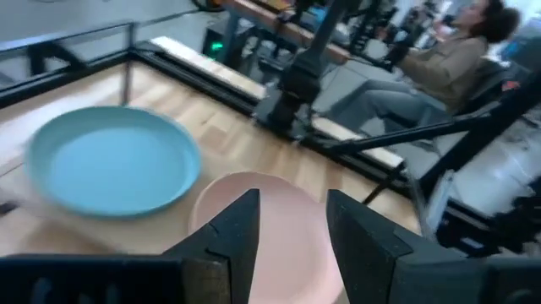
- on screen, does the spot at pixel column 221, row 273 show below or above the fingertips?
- below
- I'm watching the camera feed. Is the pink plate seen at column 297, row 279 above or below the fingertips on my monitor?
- below
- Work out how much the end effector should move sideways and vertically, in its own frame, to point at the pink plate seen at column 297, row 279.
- 20 mm right, 198 mm down
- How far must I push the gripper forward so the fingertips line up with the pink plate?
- 160 mm
